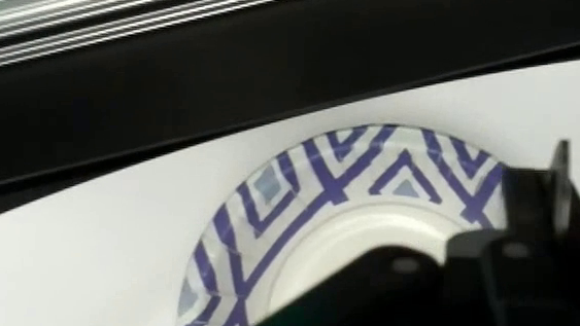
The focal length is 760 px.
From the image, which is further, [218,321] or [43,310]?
[43,310]

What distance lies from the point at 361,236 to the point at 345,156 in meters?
0.038

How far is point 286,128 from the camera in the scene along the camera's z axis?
13.06 inches

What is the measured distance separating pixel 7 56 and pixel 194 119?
87 mm

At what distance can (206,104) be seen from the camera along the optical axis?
34.0 cm

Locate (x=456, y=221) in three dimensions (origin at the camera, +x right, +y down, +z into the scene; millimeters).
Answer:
(67, 24, 298)

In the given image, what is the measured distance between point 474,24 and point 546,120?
0.054 m

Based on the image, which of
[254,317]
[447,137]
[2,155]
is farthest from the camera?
[2,155]

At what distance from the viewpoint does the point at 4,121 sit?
356mm

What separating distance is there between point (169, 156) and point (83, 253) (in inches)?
2.11

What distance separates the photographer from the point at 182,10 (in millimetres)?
340

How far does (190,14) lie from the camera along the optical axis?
344 millimetres

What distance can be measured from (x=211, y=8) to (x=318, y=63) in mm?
53

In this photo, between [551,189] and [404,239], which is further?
[404,239]

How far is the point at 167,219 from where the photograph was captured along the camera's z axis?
333mm

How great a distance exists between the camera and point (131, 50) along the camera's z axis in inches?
13.89

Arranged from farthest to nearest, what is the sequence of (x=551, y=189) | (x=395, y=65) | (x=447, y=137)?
1. (x=395, y=65)
2. (x=447, y=137)
3. (x=551, y=189)

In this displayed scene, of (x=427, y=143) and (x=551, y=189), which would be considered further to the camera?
(x=427, y=143)

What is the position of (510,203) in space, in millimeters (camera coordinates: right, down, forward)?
(43, 8, 145)

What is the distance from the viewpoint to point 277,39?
13.43 inches

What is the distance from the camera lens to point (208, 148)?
1.104ft

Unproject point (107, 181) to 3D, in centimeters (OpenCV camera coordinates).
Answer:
(-7.8, 0.8, 34.2)

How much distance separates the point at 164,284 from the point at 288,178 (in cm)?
7.7
